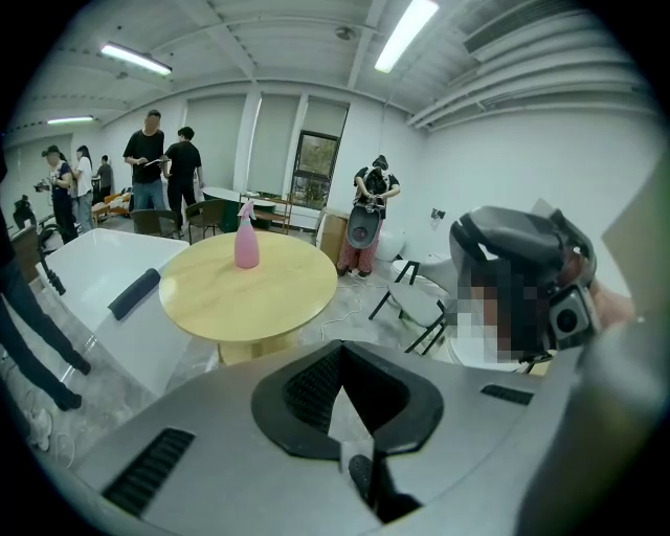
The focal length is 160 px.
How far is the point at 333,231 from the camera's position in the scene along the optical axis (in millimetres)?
1843

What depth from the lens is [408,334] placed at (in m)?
1.247

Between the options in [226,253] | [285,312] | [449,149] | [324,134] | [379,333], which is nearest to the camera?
[285,312]

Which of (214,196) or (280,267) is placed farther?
(214,196)

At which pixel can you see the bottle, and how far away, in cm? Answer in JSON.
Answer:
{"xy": [246, 241], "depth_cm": 41.1}

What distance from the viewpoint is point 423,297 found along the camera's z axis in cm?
103.6

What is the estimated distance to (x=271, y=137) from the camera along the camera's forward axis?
7.022 ft

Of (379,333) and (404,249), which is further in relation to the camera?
(404,249)

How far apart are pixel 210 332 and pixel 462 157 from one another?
263.2cm

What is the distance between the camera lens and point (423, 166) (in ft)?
7.147

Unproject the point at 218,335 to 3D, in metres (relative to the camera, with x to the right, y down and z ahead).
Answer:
(-0.224, 0.132, 0.245)

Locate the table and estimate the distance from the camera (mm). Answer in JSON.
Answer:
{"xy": [262, 304], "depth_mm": 345}

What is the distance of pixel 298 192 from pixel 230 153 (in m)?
1.462

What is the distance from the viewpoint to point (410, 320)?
1.411 m

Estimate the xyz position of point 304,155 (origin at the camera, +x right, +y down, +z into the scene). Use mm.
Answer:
(-562, -1954, 2417)

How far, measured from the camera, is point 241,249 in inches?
16.27

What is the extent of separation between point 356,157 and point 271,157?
1.457 m

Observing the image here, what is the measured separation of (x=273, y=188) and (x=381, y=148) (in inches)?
78.80

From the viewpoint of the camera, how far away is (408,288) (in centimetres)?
109.8
